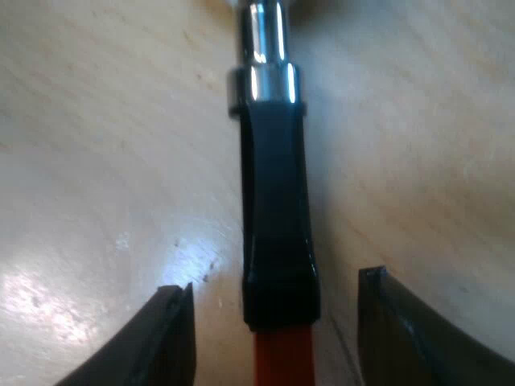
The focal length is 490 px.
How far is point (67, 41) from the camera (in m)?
0.187
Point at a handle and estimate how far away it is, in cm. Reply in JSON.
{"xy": [276, 209], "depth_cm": 15.6}
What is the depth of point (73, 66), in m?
0.187
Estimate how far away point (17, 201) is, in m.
0.182
